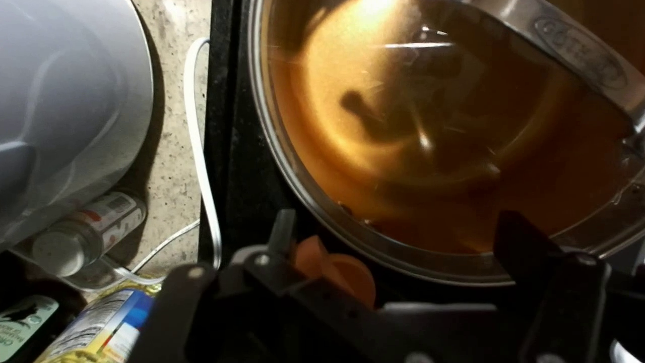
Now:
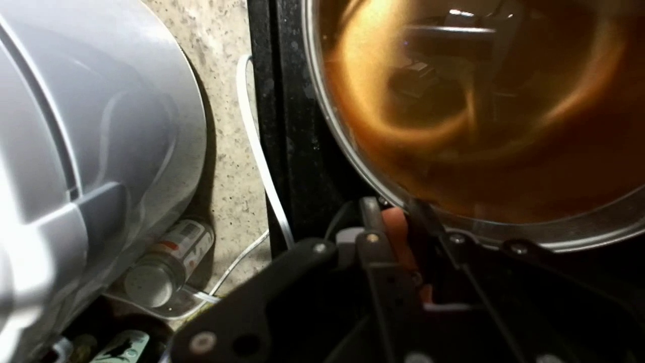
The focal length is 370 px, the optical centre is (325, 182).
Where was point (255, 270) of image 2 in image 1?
[183, 255]
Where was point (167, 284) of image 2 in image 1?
[79, 255]
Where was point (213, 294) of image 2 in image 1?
[136, 272]
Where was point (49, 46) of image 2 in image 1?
out of view
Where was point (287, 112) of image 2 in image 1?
[237, 103]
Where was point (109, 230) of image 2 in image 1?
[6, 191]
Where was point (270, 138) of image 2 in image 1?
[216, 126]
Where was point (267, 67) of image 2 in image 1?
[222, 55]
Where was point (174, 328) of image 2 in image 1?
[89, 300]
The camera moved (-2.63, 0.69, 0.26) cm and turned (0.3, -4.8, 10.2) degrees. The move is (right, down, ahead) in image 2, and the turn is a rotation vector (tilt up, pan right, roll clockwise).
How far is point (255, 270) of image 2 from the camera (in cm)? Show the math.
In image 1: (183, 255)
Lens distortion: small
Corrected for the turn = (183, 255) rotated by (-0.3, 4.8, -10.2) degrees = (232, 276)
Shift in x = 232 - 255 = -23 px
Pixels from centre = 232 - 325 = -93 px
Depth = (focal length * move right - pixels from centre * move ahead) / shift = (370 * (-2.63) - (-93) * 0.26) / (-23) = (-973.1 - (-24.18)) / (-23) = -948.92 / (-23) = 41.3 cm
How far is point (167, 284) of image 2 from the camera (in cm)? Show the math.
In image 1: (79, 255)
Lens distortion: small
Corrected for the turn = (79, 255) rotated by (-0.3, 4.8, -10.2) degrees = (137, 291)
Shift in x = 137 - 167 = -30 px
Pixels from centre = 137 - 325 = -188 px
Depth = (focal length * move right - pixels from centre * move ahead) / shift = (370 * (-2.63) - (-188) * 0.26) / (-30) = (-973.1 - (-48.88)) / (-30) = -924.22 / (-30) = 30.8 cm
